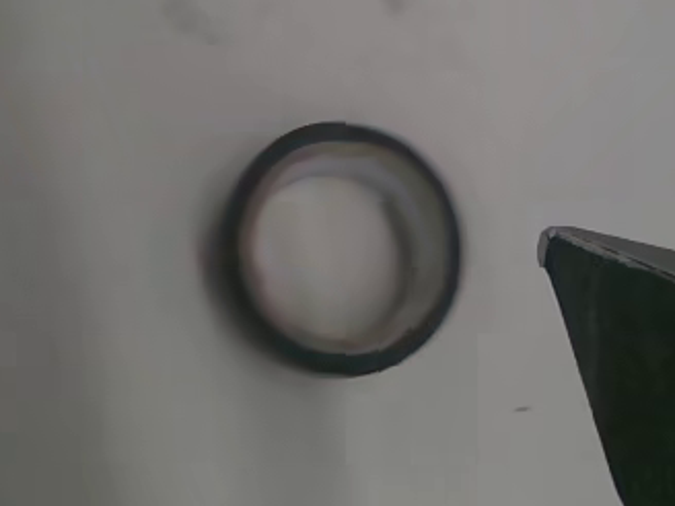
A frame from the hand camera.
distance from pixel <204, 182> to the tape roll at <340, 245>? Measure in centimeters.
approx. 3.2 centimeters
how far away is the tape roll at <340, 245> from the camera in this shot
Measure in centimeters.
approx. 17.1 centimeters
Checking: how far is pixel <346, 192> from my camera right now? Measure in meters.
approx. 0.174 meters
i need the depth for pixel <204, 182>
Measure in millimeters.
approx. 169 millimeters
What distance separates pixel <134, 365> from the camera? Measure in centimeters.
approx. 15.5 centimeters
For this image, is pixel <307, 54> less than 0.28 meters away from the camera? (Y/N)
Y
